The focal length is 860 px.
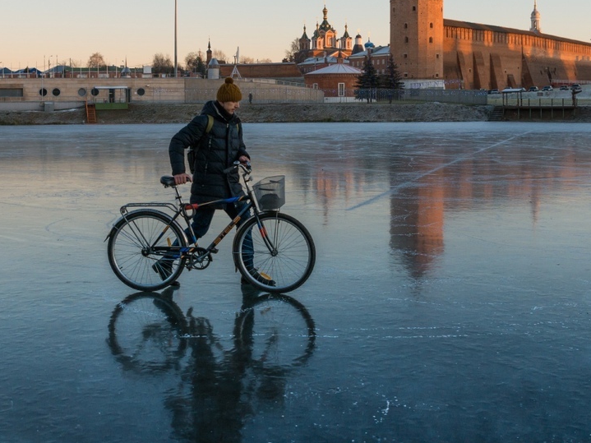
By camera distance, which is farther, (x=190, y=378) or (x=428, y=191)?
(x=428, y=191)

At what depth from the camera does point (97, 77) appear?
77.0m

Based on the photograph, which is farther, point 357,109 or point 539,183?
point 357,109

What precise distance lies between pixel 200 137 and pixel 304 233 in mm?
1098

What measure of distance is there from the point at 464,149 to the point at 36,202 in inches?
633

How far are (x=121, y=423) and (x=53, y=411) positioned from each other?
0.38m

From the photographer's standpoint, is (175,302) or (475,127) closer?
(175,302)

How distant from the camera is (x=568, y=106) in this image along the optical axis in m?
68.0

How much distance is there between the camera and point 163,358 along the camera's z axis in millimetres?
5032

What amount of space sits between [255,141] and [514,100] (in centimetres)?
5116

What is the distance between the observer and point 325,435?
12.7 ft

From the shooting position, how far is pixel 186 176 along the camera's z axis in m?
6.33

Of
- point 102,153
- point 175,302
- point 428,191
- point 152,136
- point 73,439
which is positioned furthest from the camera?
point 152,136

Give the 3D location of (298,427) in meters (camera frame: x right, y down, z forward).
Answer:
(0.01, 0.94, 3.95)

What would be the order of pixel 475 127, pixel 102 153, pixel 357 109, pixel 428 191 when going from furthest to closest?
pixel 357 109
pixel 475 127
pixel 102 153
pixel 428 191

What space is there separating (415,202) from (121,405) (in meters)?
8.64

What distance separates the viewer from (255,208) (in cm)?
664

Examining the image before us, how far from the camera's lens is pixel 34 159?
21.1 metres

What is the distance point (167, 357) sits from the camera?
5048 mm

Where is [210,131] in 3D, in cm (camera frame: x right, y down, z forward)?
(-66, -70, 665)

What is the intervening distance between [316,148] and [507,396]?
2236 cm

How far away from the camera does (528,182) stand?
603 inches

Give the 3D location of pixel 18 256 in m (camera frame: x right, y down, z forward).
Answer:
(-2.63, 0.34, 8.10)
